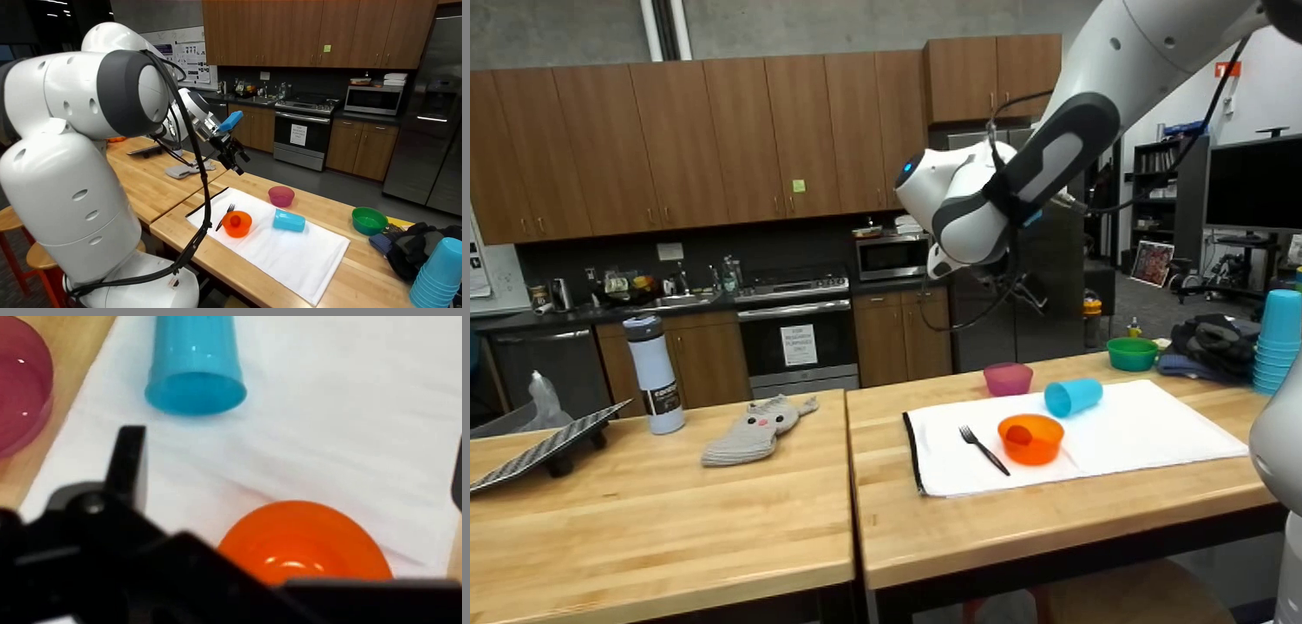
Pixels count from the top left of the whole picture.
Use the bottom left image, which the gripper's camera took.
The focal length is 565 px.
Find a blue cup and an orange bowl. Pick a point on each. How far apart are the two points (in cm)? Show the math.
Blue cup: at (197, 327), depth: about 41.7 cm
Orange bowl: at (306, 536), depth: about 38.8 cm
Offset across the image: about 16.5 cm
Depth offset = 41.7 - 38.8 = 2.9 cm
Straight-line distance = sqrt(offset across the image^2 + depth offset^2) = sqrt(16.5^2 + 2.9^2) = 16.8 cm
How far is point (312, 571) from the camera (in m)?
0.39
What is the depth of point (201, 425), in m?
0.46
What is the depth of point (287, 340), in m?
0.48
